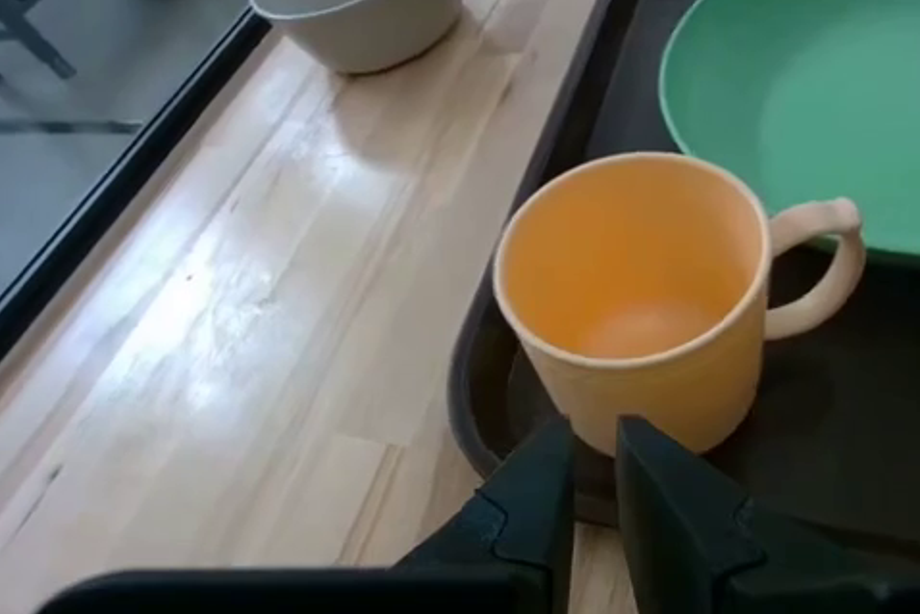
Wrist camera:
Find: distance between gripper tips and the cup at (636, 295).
15cm
